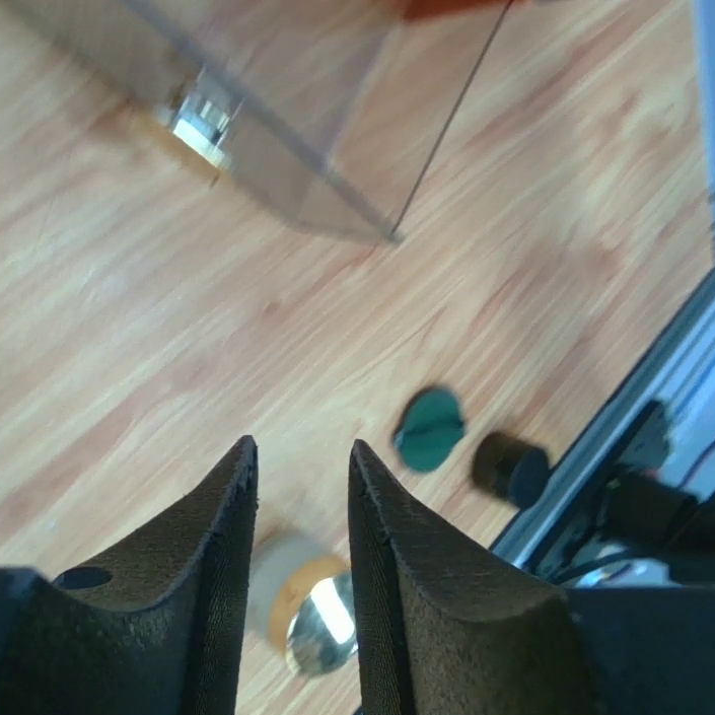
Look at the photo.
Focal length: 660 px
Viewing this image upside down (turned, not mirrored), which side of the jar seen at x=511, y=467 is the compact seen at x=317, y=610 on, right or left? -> Right
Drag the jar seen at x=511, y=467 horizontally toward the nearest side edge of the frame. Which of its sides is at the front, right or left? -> Right
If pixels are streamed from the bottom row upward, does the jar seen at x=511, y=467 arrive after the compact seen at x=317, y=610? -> Yes
